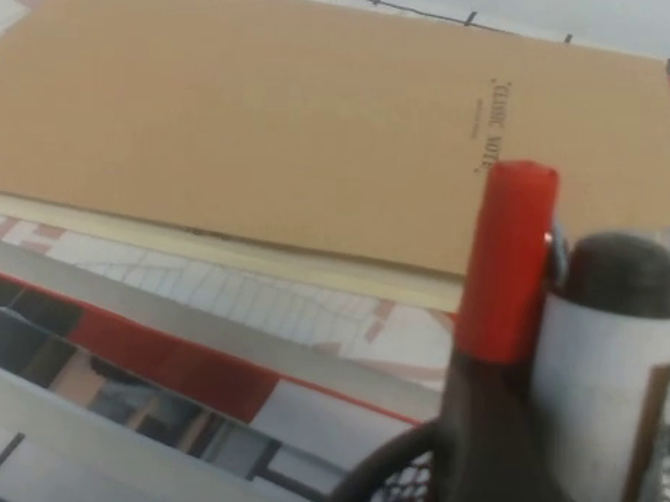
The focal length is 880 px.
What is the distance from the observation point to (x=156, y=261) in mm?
229

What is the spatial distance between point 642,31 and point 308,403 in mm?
307

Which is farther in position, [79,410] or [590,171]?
[590,171]

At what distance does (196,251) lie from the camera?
0.753 ft

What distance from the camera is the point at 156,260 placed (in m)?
0.230

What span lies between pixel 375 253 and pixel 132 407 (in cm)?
7.4

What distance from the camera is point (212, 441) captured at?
0.217 metres

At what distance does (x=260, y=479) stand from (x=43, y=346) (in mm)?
70

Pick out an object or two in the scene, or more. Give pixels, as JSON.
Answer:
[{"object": "grey marker", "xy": [610, 380]}, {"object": "red-capped pen", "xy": [505, 263]}]

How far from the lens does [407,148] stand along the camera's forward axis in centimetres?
26.5

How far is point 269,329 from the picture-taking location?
0.216m

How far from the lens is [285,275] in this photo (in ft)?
0.744

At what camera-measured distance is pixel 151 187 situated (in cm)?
24.0

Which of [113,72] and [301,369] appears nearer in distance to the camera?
[301,369]

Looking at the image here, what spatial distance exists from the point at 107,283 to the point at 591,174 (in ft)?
0.469

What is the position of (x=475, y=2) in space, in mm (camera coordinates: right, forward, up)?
(72, 466, 129)

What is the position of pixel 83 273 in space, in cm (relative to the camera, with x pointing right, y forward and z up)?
(-6.6, 22.8, -0.6)

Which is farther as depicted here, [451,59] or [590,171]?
[451,59]
